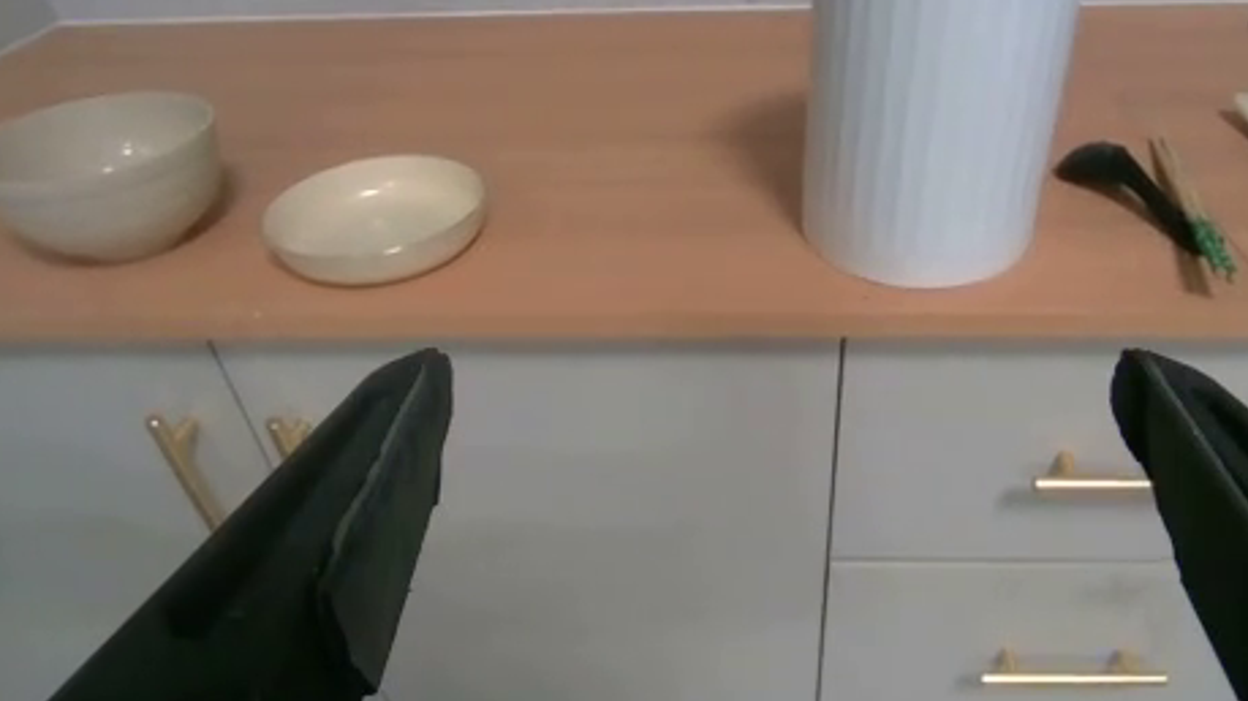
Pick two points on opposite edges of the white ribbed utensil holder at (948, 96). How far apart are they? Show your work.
Physical size: about 12.3 cm
Edges: (815, 89), (1059, 102)
Apparent size = sqrt((1059 - 815)^2 + (102 - 89)^2) = 244 px
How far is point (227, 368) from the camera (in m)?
0.53
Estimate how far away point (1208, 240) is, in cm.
50.3
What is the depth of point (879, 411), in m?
0.53
